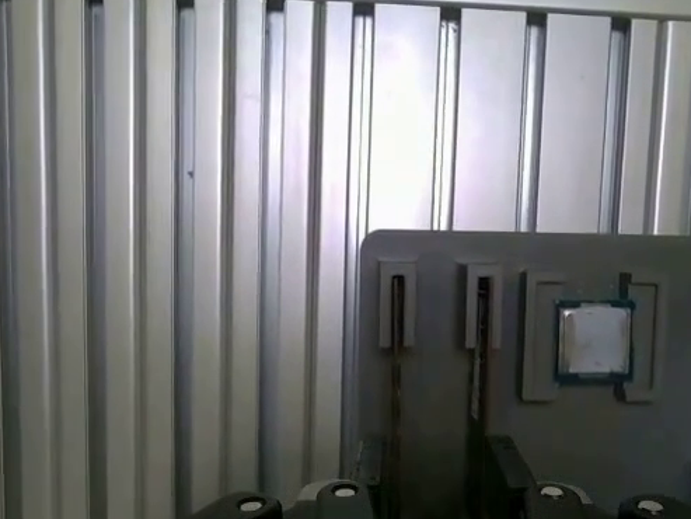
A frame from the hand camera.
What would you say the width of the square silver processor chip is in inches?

1.3

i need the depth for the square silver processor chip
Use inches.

9.5

